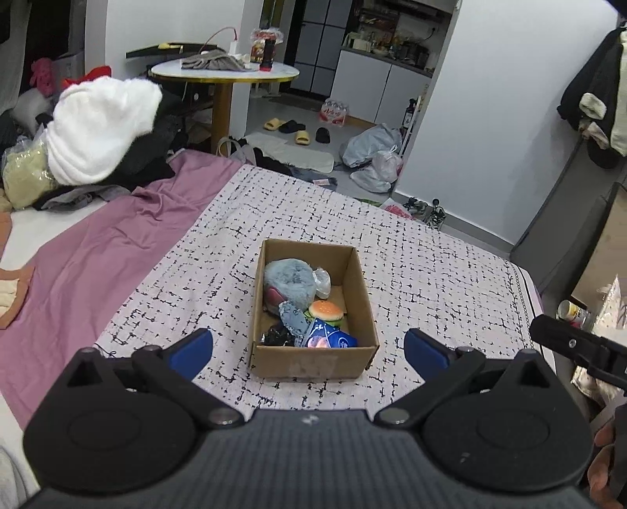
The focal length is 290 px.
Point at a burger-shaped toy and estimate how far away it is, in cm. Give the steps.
Location: (327, 312)
Endpoints: (308, 307), (342, 316)
Span in pixels = √((342 − 308)² + (316 − 307)²) = 35 px
Real span ≈ 5.6 cm
Depth = focal length × real span / span in pixels = 290 × 5.6 / 35 = 46.4 cm
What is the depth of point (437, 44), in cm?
210.3
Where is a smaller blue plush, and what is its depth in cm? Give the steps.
Location: (292, 317)
Endpoints: (284, 301), (305, 339)
Span in pixels = √((305 − 284)² + (339 − 301)²) = 43 px
Real span ≈ 6.3 cm
Depth = focal length × real span / span in pixels = 290 × 6.3 / 43 = 42.5 cm
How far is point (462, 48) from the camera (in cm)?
103.9
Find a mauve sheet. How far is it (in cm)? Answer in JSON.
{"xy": [118, 242], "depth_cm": 52.9}
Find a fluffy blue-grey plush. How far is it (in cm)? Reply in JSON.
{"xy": [289, 278], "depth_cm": 45.6}
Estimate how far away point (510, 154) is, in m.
1.300
